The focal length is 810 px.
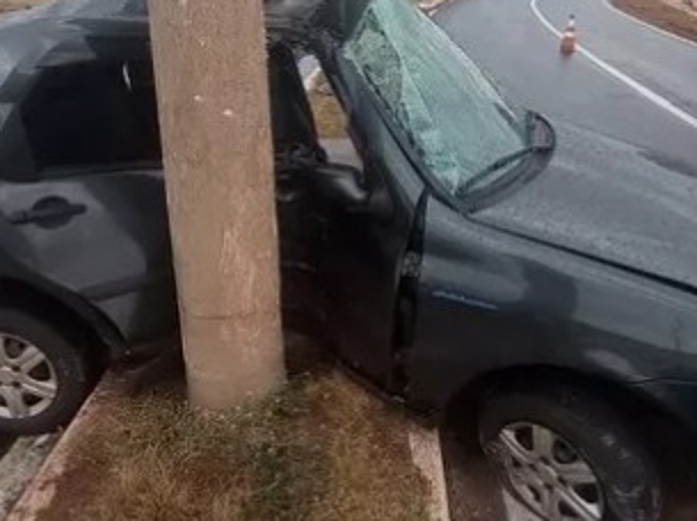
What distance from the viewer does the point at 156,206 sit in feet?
9.76

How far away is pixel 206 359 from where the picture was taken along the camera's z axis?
263cm

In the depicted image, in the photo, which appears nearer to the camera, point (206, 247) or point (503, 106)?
point (206, 247)

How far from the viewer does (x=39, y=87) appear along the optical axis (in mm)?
2967

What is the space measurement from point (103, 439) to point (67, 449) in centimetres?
13

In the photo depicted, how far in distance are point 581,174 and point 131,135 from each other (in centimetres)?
172

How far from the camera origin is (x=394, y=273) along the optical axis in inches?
107

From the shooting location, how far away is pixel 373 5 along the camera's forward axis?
124 inches

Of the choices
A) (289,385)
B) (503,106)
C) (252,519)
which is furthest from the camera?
(503,106)

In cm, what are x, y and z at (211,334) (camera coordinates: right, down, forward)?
(-44, 23, 258)

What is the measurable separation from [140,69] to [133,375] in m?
1.21

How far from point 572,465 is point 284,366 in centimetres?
101

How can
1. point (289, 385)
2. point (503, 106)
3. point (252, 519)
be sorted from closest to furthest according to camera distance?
point (252, 519) < point (289, 385) < point (503, 106)

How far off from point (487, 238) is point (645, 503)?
38.2 inches

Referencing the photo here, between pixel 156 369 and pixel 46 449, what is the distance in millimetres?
561

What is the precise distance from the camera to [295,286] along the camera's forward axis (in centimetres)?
312

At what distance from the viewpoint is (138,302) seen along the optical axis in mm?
3054

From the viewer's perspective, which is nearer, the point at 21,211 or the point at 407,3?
the point at 21,211

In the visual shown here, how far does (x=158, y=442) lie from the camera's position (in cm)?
272

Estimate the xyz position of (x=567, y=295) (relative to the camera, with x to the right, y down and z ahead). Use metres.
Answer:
(0.66, 0.10, 2.48)

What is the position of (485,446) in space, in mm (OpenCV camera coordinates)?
(478, 652, 2912)

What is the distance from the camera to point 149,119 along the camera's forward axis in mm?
2998

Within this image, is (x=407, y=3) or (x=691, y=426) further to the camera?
(x=407, y=3)
